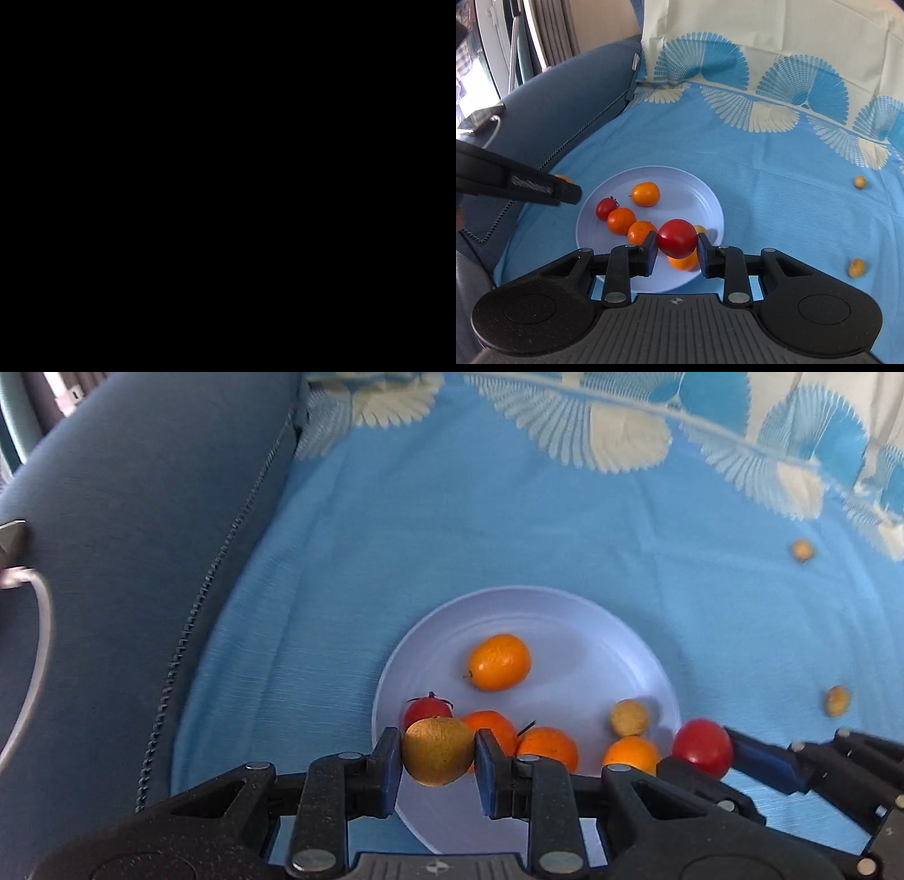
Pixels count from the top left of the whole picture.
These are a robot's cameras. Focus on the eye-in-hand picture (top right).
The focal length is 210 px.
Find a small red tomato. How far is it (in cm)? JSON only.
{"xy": [606, 208], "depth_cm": 27.5}
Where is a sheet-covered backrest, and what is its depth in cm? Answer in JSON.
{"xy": [764, 36], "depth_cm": 38.7}
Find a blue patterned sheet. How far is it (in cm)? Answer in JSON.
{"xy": [764, 168], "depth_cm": 34.8}
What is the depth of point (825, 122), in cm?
42.9
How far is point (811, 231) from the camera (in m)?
0.262
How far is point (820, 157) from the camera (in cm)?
35.9
